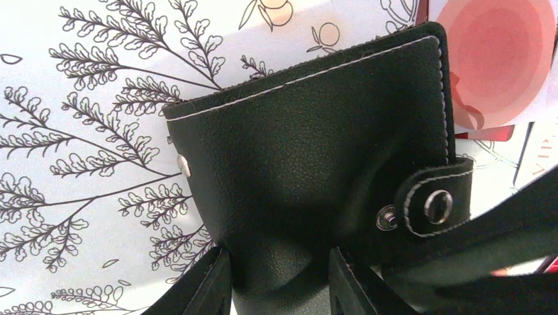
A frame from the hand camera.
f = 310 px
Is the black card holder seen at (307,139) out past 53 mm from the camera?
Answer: yep
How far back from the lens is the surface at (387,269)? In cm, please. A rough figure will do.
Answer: 9 cm
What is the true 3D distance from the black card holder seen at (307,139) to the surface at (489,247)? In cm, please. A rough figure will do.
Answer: 5 cm
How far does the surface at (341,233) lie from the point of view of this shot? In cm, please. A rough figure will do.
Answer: 9 cm
